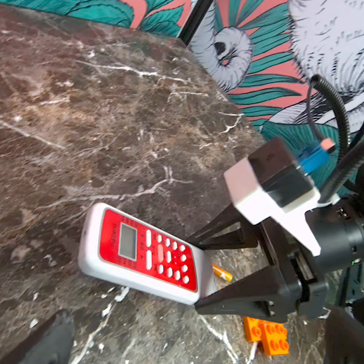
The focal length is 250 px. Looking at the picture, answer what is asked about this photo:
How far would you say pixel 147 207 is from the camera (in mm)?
349

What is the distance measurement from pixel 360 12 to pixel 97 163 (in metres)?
0.644

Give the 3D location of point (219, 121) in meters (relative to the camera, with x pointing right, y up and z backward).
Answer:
(0.091, 0.137, -0.604)

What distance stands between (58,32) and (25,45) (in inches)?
3.15

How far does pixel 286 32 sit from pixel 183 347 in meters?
0.704

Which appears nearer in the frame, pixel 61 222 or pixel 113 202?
pixel 61 222

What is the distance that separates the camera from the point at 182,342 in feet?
0.900

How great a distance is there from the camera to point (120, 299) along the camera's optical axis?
26.6 centimetres

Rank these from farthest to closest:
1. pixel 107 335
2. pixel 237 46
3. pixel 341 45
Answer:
1. pixel 237 46
2. pixel 341 45
3. pixel 107 335

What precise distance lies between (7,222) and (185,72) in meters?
0.528

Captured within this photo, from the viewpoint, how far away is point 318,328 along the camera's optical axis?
1.285 ft

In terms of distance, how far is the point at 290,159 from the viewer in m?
0.144

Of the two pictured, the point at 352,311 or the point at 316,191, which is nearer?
the point at 316,191

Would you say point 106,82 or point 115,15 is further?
point 115,15

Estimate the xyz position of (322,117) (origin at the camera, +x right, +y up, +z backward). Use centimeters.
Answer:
(36.9, 16.0, -64.6)

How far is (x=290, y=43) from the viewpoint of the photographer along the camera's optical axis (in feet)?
2.124

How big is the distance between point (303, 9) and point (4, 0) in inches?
25.17

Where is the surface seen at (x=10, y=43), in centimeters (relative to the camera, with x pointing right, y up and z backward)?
(-24.8, 18.8, -38.0)

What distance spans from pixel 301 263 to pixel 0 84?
391mm

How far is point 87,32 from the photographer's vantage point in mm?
509

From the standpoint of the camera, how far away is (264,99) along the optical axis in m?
0.726

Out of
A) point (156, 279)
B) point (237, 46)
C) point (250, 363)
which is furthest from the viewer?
point (237, 46)

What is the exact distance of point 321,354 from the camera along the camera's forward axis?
368mm
